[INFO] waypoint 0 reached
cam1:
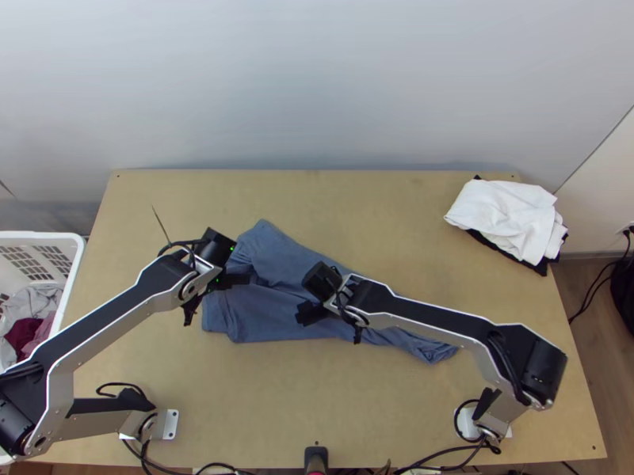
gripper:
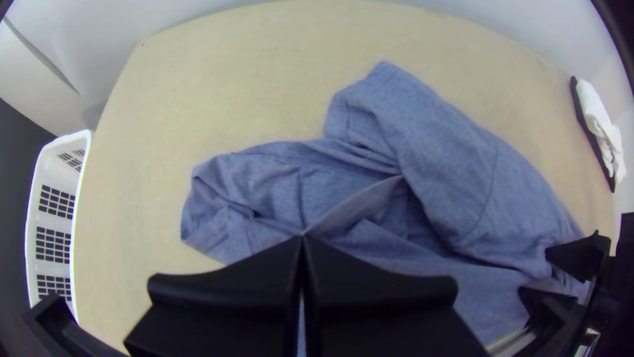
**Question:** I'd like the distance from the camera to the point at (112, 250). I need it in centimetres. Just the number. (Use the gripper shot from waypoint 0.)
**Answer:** 20.8

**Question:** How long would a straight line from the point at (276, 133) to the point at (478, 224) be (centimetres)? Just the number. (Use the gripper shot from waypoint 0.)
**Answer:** 20.8

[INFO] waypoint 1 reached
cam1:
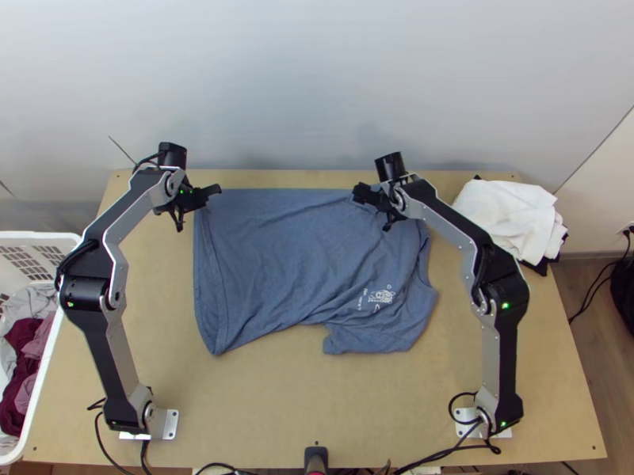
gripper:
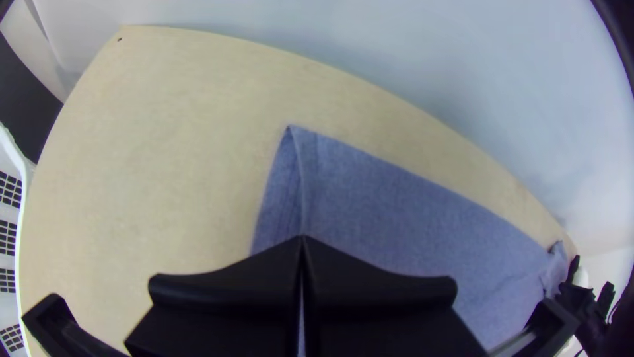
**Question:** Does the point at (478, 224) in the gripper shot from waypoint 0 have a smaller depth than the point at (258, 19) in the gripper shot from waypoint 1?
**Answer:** Yep

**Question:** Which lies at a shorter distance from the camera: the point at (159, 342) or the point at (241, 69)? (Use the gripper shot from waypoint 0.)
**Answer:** point at (159, 342)

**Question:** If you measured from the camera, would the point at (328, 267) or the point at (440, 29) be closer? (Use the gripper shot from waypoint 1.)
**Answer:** point at (328, 267)

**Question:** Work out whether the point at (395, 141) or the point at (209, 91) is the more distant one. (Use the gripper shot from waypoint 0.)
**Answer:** point at (209, 91)

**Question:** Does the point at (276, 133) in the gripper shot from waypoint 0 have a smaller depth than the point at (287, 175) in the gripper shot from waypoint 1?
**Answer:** Nope

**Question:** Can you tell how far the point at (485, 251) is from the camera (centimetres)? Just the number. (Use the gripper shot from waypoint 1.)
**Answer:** 17.7

